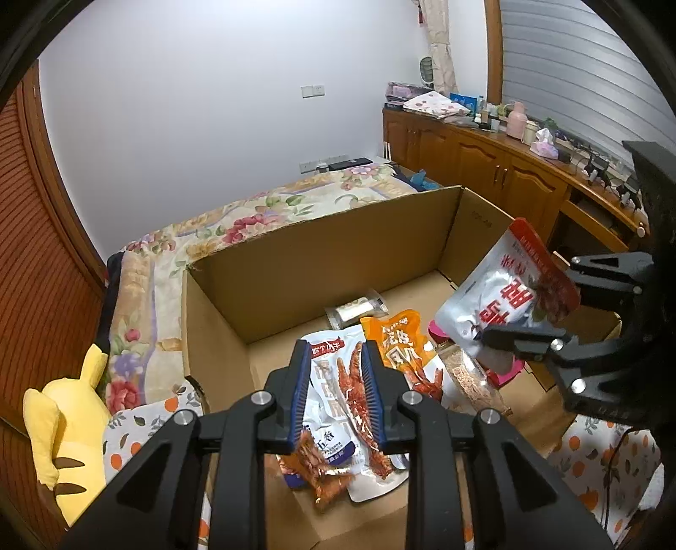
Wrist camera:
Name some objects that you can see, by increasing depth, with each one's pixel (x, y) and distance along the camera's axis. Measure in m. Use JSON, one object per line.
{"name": "clear plastic snack packet", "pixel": [466, 373], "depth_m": 0.211}
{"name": "cardboard box", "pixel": [246, 304], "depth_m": 0.241}
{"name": "orange snack packet", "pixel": [401, 343], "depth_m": 0.242}
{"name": "pink round container", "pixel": [439, 336], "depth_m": 0.254}
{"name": "clear plastic snack packet", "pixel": [347, 314], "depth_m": 0.281}
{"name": "floral bedspread", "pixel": [145, 362], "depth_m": 0.486}
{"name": "wooden cabinet", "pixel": [532, 193], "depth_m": 0.974}
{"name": "pink bottle", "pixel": [517, 119], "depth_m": 1.012}
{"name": "wooden cabinet", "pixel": [477, 166], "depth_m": 1.251}

